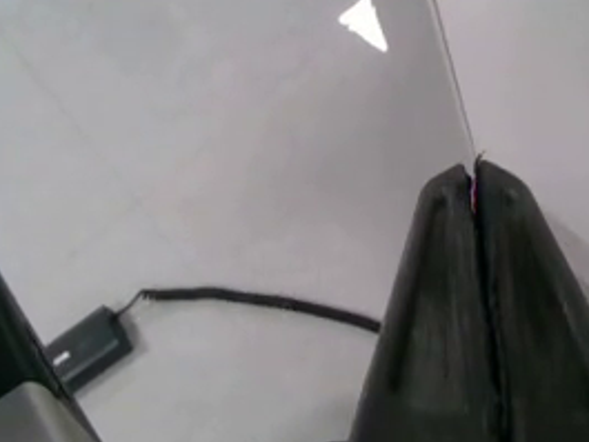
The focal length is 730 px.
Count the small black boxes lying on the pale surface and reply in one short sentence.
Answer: There is one small black box.
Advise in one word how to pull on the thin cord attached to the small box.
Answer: Gently
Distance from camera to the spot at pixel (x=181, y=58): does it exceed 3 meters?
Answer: no
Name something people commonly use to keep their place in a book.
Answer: A bookmark
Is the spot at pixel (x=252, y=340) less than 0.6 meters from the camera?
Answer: no
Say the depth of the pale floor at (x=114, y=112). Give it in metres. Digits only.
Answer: 1.51
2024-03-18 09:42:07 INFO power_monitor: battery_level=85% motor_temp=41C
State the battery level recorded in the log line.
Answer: 85%
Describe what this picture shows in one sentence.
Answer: A dark two-fingered gripper points over a pale grey surface, where a small black box with a dark cord lies to the left and a bright white patch shows near the top.
